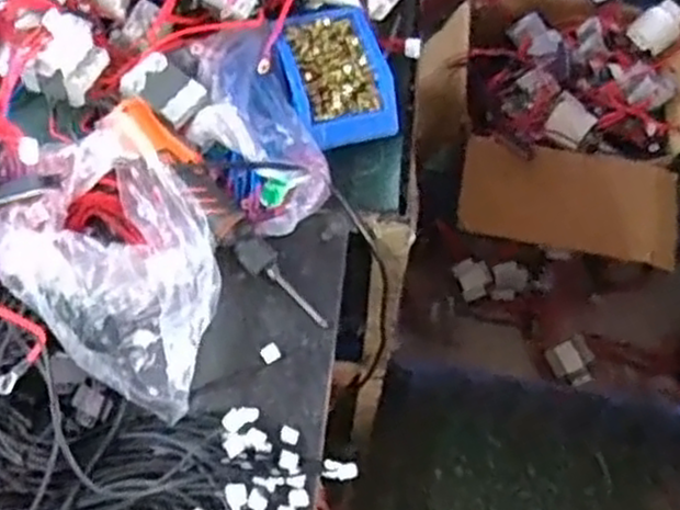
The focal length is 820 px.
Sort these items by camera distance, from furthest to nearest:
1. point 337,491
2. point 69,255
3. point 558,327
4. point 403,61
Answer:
1. point 558,327
2. point 337,491
3. point 403,61
4. point 69,255

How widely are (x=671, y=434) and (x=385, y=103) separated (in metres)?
0.98

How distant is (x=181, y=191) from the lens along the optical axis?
29.49 inches

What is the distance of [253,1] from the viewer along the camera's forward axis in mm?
888

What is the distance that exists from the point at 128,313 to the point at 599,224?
40.38 inches

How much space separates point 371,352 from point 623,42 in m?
0.93

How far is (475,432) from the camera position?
152.3 centimetres

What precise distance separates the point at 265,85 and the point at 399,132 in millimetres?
156

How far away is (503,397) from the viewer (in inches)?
60.45

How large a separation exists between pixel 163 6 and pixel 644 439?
115.0 cm

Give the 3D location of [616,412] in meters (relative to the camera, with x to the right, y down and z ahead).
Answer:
(0.506, 0.288, 1.532)

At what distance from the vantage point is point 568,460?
1.51 m

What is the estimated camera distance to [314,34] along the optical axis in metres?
0.91

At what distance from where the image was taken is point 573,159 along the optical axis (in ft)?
4.94

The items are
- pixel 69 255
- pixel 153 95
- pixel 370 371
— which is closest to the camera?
pixel 69 255

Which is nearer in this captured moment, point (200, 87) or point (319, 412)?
point (319, 412)

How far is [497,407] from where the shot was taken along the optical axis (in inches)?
60.26

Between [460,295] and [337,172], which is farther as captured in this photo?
[460,295]

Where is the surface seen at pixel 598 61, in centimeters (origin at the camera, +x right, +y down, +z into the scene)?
(52.2, -39.2, 166.4)

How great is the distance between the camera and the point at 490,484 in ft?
4.91

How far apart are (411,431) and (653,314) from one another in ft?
1.72

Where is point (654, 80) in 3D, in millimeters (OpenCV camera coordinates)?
(597, -333, 1568)
